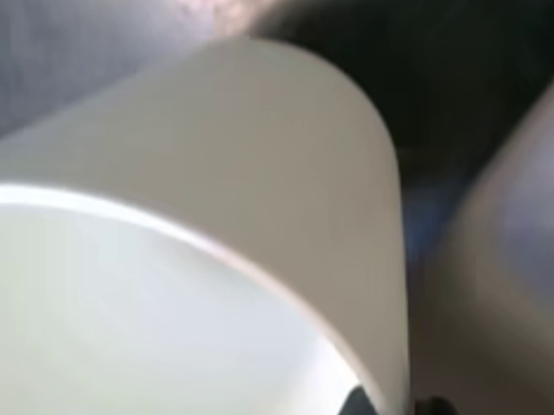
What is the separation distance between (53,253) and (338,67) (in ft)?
0.240

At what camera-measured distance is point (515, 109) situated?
164 mm

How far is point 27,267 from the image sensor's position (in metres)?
0.133

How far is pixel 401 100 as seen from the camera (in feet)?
0.561

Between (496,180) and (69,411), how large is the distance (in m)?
0.100

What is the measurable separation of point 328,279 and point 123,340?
0.069 meters

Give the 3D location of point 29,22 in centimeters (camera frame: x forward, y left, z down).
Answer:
(19.1, 5.7, -4.4)

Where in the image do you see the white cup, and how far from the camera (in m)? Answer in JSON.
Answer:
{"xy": [95, 371], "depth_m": 0.140}

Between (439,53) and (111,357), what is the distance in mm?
90

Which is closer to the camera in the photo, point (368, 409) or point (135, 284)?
point (368, 409)

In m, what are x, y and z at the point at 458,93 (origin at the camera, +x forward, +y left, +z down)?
(0.166, -0.040, -0.025)

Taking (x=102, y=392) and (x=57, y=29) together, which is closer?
(x=102, y=392)

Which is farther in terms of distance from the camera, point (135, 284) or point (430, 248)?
point (430, 248)

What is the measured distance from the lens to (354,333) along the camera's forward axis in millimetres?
80

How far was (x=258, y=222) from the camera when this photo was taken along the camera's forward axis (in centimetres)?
8.3

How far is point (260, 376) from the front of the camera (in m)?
0.142

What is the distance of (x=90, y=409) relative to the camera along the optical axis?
0.449 feet

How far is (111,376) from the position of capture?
141 millimetres
